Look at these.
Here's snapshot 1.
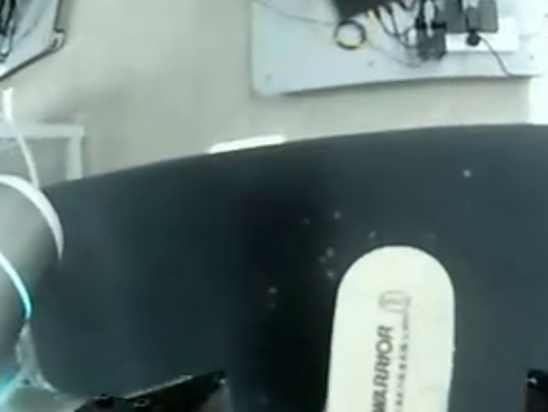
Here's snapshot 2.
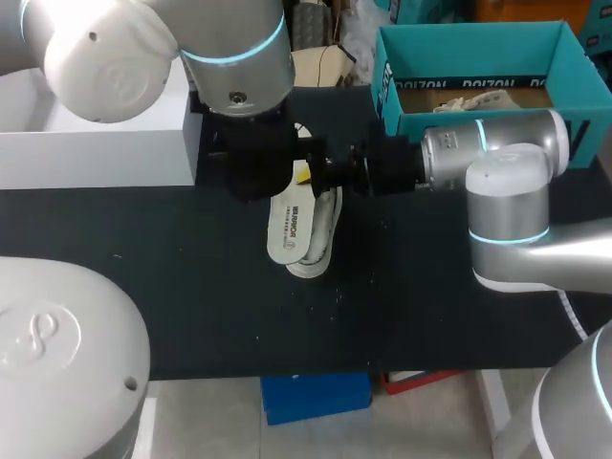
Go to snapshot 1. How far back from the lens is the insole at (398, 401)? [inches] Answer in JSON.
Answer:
{"estimate_in": 7.8}
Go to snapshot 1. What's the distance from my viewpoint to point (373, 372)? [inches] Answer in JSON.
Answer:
{"estimate_in": 8.0}
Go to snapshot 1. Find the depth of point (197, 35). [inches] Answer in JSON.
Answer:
{"estimate_in": 48.9}
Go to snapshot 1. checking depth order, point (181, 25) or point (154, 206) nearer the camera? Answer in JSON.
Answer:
{"estimate": "point (154, 206)"}
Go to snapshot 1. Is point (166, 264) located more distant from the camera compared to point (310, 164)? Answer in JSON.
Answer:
{"estimate": true}
